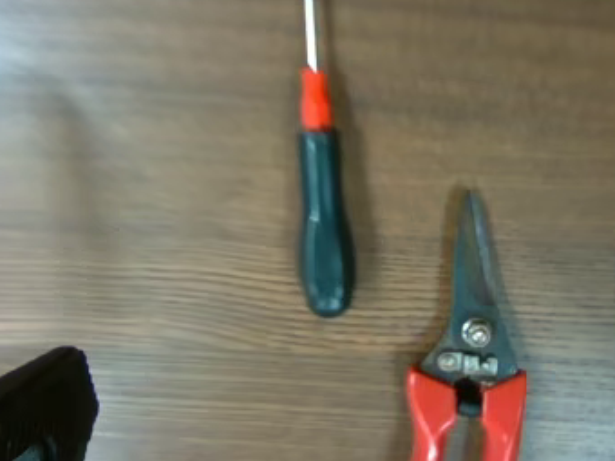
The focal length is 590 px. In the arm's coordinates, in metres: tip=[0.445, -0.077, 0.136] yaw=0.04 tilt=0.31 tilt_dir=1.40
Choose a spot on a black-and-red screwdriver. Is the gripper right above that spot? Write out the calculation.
Black-and-red screwdriver: at (328, 241)
Spot straight below the gripper: (353, 204)
Gap right in the image: about -0.010 m
Gap up in the image: about -0.012 m
Image right, in the arm's axes = (cos(yaw), sin(yaw)) = (cos(0.04), sin(0.04)) = (0.999, 0.040)
Image up, in the arm's axes = (-sin(yaw), cos(yaw)) = (-0.040, 0.999)
Move = gap right * image right + gap up * image up = -0.010 * (0.999, 0.040) + (-0.012) * (-0.040, 0.999) = (-0.010, -0.012) m
New position = tip + move = (0.445, -0.077) + (-0.010, -0.012) = (0.435, -0.089) m
Distance to move = sqrt((-0.010)^2 + (-0.012)^2) = 0.016 m
Lined up (within 0.02 m)? 0.016 < 0.02, so yes
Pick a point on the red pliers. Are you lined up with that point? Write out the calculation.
Red pliers: at (467, 378)
Spot straight below the gripper: (353, 204)
Gap right in the image: about 0.048 m
Gap up in the image: about -0.074 m
Image right, in the arm's axes = (cos(yaw), sin(yaw)) = (cos(0.04), sin(0.04)) = (0.999, 0.040)
Image up, in the arm's axes = (-sin(yaw), cos(yaw)) = (-0.040, 0.999)
Move = gap right * image right + gap up * image up = 0.048 * (0.999, 0.040) + (-0.074) * (-0.040, 0.999) = (0.051, -0.072) m
New position = tip + move = (0.445, -0.077) + (0.051, -0.072) = (0.496, -0.149) m
Distance to move = sqrt(0.051^2 + (-0.072)^2) = 0.088 m
Lined up (within 0.02 m)? 0.088 >= 0.02, so no
